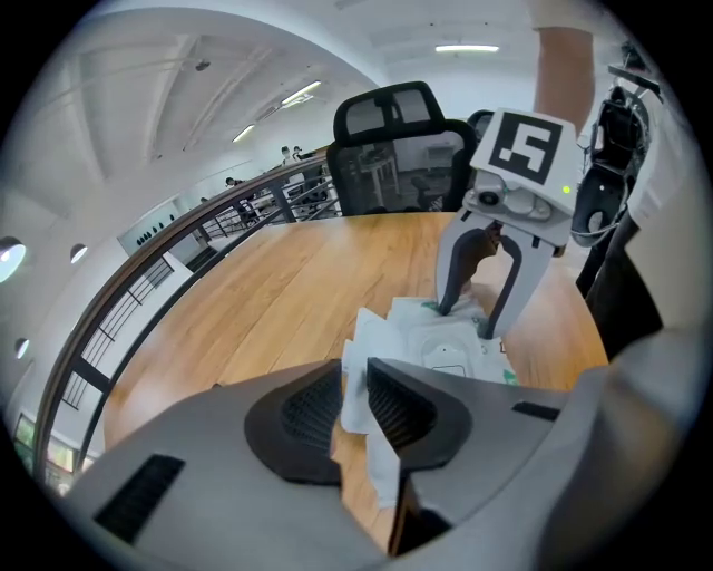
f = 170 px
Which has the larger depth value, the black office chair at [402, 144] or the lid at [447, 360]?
The black office chair lies farther out.

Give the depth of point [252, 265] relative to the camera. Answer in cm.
Its depth is about 43.9 cm.

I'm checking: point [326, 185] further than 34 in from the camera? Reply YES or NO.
YES

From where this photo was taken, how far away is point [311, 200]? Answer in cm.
Around 264.7 cm.

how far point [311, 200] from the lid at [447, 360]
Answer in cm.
Best guess: 300.3 cm.

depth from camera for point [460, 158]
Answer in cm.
Somewhere near 39.0 cm.

